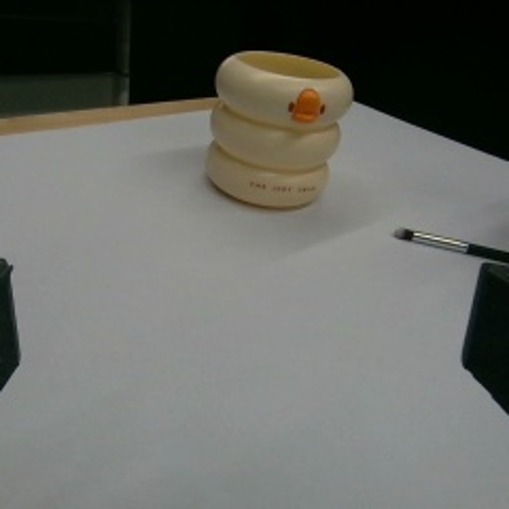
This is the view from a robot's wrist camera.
> How wide should I open the fingers to get around the cup at pixel <283, 92>?
approximately 0.097 m
> Say the depth of the cup at pixel <283, 92>.
approximately 0.306 m
